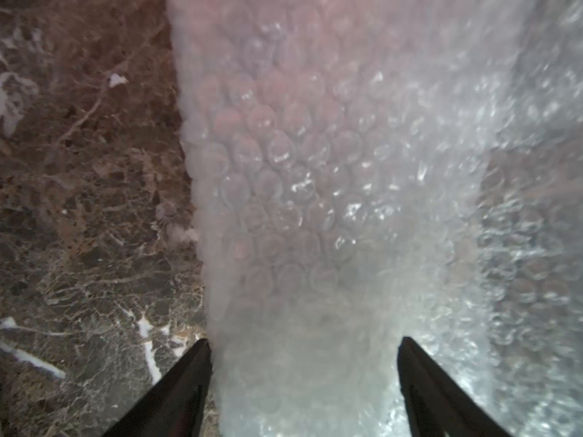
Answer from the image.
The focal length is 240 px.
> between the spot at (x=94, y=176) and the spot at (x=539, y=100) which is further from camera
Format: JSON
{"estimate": "spot at (x=94, y=176)"}
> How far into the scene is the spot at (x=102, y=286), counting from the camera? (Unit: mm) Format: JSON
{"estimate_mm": 140}
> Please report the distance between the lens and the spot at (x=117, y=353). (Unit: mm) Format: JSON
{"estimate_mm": 145}
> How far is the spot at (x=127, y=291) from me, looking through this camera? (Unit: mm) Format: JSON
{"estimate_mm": 139}
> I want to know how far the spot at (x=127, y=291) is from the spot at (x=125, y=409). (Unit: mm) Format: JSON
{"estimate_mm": 68}
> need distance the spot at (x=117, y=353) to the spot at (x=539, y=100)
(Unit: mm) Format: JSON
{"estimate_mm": 235}
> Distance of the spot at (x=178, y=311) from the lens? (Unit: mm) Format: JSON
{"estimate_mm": 139}
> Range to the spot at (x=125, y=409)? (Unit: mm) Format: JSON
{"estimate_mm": 150}
